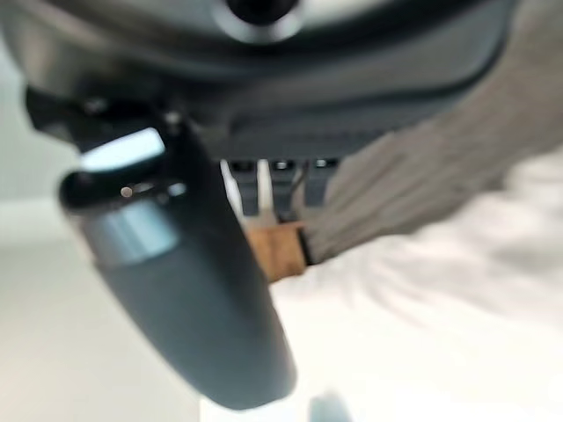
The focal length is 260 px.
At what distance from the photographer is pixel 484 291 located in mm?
181

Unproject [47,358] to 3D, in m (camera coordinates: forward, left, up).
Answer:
(1.196, 1.053, -0.622)

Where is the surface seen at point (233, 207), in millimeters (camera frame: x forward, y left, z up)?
(67, 12, 3)

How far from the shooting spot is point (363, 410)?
0.312m

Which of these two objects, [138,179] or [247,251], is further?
[247,251]

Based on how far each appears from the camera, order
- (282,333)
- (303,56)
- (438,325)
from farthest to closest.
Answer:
(438,325) → (282,333) → (303,56)

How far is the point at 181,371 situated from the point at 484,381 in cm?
19.8

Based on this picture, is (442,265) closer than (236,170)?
No

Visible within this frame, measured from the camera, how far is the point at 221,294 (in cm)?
6.8

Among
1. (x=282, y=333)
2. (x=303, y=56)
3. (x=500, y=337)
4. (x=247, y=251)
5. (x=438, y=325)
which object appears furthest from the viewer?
(x=438, y=325)

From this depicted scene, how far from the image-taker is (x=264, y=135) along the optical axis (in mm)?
65

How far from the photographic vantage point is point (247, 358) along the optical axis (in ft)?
0.264

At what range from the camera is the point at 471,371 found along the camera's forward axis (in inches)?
7.11

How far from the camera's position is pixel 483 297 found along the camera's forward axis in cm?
18.0

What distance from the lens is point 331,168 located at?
4.47 inches

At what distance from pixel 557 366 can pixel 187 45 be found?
222 mm

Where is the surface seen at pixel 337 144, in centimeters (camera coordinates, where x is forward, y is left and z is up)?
(7.0, -1.5, 2.0)

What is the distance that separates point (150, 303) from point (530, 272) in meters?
0.211

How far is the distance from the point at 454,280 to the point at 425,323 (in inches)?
1.65

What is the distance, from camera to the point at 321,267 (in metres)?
0.459

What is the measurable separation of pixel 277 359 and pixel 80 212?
7.2cm

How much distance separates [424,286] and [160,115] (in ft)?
0.771

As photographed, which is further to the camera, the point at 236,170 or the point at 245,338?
the point at 236,170
